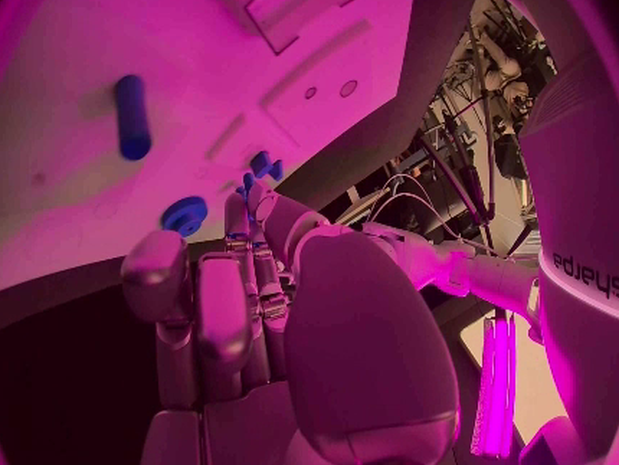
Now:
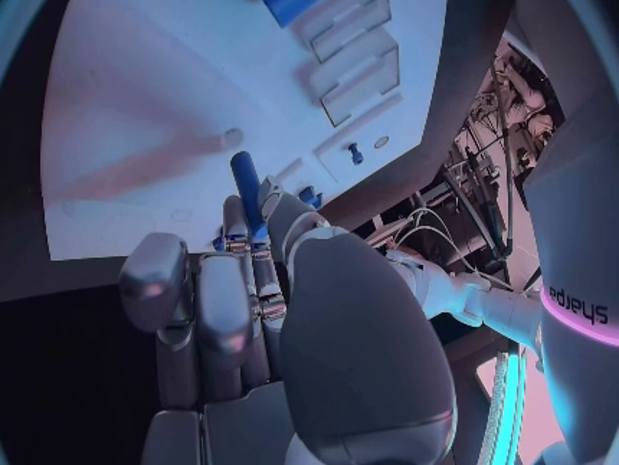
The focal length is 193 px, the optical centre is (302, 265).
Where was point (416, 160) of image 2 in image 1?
[391, 119]
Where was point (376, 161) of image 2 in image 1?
[344, 117]
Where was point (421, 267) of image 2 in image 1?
[401, 238]
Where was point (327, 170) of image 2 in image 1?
[283, 129]
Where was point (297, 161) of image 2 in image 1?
[239, 117]
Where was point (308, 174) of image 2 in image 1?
[258, 135]
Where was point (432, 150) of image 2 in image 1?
[409, 106]
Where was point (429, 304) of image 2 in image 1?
[413, 277]
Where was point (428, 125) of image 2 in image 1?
[403, 74]
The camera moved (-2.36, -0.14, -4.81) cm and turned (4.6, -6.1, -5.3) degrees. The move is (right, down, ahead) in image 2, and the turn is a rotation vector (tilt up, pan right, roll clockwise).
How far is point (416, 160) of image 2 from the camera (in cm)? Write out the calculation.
In image 1: (391, 119)
Lens distortion: too large to triangulate
Depth by eye ≈ 36.6 cm
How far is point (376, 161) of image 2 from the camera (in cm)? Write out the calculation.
In image 1: (344, 117)
Lens distortion: too large to triangulate
Depth by eye ≈ 28.8 cm
